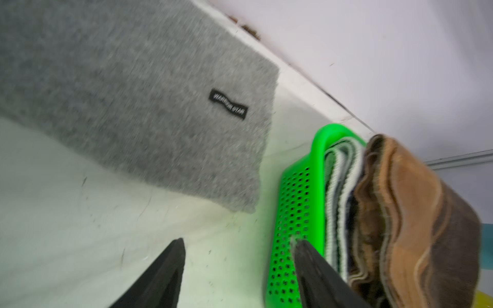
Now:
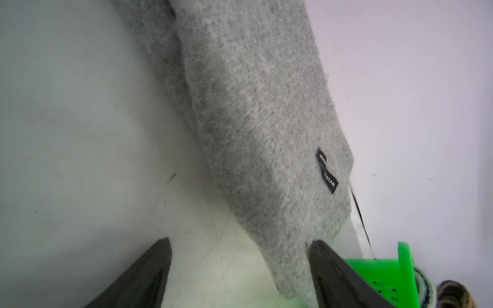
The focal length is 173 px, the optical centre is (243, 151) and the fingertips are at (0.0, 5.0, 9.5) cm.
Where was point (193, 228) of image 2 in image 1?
[121, 203]
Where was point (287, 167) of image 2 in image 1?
[166, 128]
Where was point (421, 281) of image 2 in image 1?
[337, 152]
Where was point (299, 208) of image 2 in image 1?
[194, 151]
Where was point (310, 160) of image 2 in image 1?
[201, 106]
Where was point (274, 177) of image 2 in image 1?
[154, 144]
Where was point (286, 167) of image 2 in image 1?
[164, 129]
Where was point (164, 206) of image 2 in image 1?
[87, 200]
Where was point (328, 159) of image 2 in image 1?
[231, 92]
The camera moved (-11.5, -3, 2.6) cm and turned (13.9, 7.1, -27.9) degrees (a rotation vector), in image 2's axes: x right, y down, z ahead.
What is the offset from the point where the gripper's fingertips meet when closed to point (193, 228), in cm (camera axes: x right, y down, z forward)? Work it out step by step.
In image 1: (121, 203)
Lens distortion: small
With the camera's turn undone = (121, 203) rotated by (-13.9, -7.1, 27.9) degrees = (53, 176)
Shift in x = 53 - 193 = -140 px
Pixels from centre = 53 - 243 = -190 px
Depth = (focal length · move right - pixels from centre · move ahead) / shift = (173 · (-11.5) - (-190) · 2.6) / (-140) = (-1989.5 - (-494)) / (-140) = -1495.5 / (-140) = 10.7 cm
Right of the camera ≈ -3.1 cm
Down from the camera ≈ 4.5 cm
Offset = (right, down, depth) - fingertips = (-3.1, 4.5, 10.7) - (0.0, 5.0, 9.5) = (-3.1, -0.5, 1.2) cm
Between the fingers? maybe
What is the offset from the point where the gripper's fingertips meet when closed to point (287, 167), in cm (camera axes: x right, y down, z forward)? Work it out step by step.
In image 1: (166, 128)
Lens distortion: small
With the camera's turn undone = (166, 128) rotated by (-13.9, -7.1, 27.9) degrees = (153, 129)
Shift in x = 153 - 287 = -134 px
Pixels from centre = 153 - 243 = -90 px
Depth = (focal length · move right - pixels from centre · move ahead) / shift = (173 · (-11.5) - (-90) · 2.6) / (-134) = (-1989.5 - (-234)) / (-134) = -1755.5 / (-134) = 13.1 cm
Right of the camera = (x - centre x) · depth / focal length = (287 - 243) · 13.1 / 173 = 3.3 cm
Down from the camera = (y - centre y) · depth / focal length = (167 - 151) · 13.1 / 173 = 1.2 cm
Offset = (right, down, depth) - fingertips = (3.3, 1.2, 13.1) - (0.0, 5.0, 9.5) = (3.3, -3.8, 3.6) cm
Between the fingers? no
